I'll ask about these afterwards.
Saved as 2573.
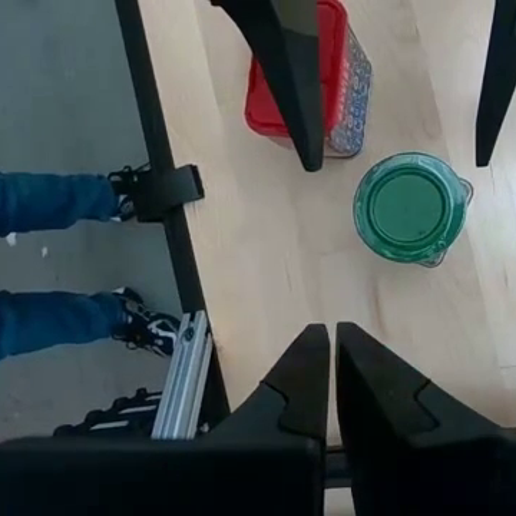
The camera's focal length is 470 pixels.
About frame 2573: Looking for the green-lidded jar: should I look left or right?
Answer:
Right.
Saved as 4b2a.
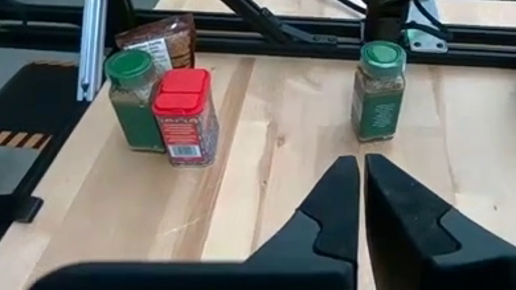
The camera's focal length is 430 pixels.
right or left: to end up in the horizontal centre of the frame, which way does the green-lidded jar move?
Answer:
Left.
